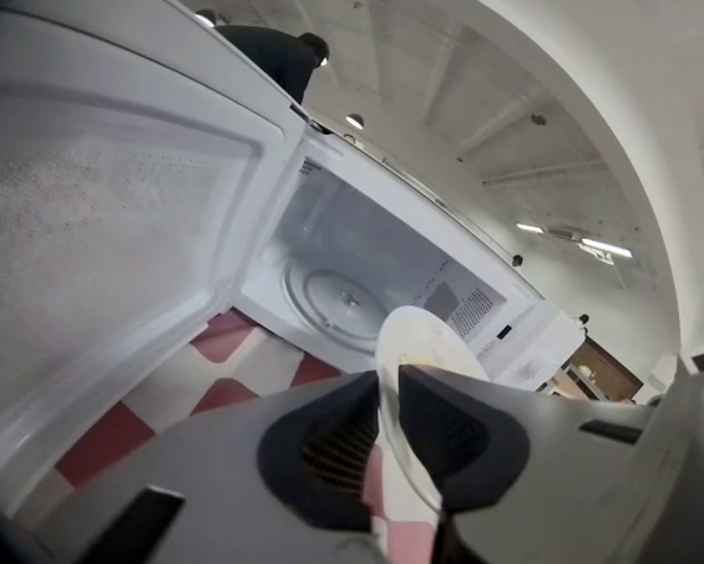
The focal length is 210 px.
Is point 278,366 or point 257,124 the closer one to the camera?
point 257,124

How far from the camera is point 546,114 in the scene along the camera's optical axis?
1.432 meters

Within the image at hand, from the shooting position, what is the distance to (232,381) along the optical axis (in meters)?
0.194

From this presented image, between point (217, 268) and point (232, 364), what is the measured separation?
0.103 metres

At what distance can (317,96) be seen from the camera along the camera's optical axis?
368.8cm

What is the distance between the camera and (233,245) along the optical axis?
18.5 cm

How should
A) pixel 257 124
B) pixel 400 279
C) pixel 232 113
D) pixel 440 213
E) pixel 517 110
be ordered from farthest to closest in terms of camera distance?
pixel 517 110 > pixel 400 279 > pixel 440 213 > pixel 257 124 > pixel 232 113

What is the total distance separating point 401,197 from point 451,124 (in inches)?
173.48

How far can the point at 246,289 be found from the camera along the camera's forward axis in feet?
0.818

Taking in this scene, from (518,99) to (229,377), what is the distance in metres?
3.497

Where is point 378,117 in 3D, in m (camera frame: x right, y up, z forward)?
(0.482, 3.551, 3.728)

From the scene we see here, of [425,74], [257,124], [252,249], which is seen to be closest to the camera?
[257,124]

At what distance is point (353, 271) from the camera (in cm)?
47.1

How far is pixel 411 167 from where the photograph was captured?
404.4cm

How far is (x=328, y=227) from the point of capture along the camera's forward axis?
0.453 metres

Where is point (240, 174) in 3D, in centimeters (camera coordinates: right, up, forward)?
(-8.1, 7.5, 13.2)

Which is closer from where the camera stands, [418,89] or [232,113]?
[232,113]

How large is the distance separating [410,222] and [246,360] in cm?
22.8

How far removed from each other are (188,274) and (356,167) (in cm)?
16.9

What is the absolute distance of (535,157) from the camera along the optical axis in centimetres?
221.4

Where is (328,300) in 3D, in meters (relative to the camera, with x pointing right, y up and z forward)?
(-0.037, -0.030, 0.331)

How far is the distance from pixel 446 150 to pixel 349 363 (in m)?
5.020

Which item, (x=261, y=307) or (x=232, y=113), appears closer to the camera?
(x=232, y=113)
